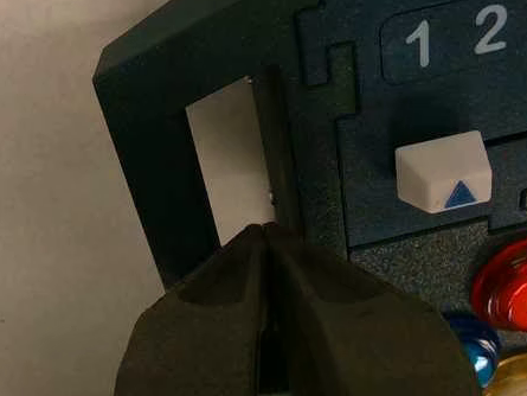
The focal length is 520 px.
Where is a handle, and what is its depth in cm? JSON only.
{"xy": [172, 103], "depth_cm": 10.6}
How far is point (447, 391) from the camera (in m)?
0.07
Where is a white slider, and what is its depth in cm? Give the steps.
Position in the image: (443, 172)
Endpoints: (396, 185), (489, 164)
Size in pixels = √((489 − 396)² + (185 − 164)²) = 95 px
Physical size ≈ 2.0 cm
Depth = focal length × physical size ÷ size in pixels = 520 × 2.0 ÷ 95 = 10.9 cm
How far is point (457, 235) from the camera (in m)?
0.13
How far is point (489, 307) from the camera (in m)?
0.14
